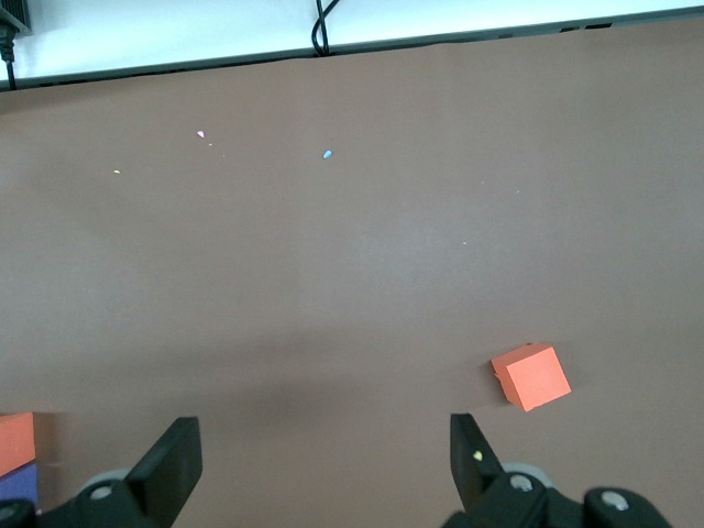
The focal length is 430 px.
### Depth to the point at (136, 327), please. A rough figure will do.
Looks like 568 mm.

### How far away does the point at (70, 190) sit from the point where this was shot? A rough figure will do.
It's about 577 mm away.

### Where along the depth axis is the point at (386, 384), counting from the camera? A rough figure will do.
About 565 mm.

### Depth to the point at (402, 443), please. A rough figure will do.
Its depth is about 561 mm.

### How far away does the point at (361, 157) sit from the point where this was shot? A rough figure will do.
Around 581 mm.

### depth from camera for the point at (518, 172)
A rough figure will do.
Somewhere near 581 mm.

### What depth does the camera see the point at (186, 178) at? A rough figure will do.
Roughly 578 mm.

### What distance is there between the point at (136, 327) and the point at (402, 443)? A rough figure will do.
Looks like 386 mm.

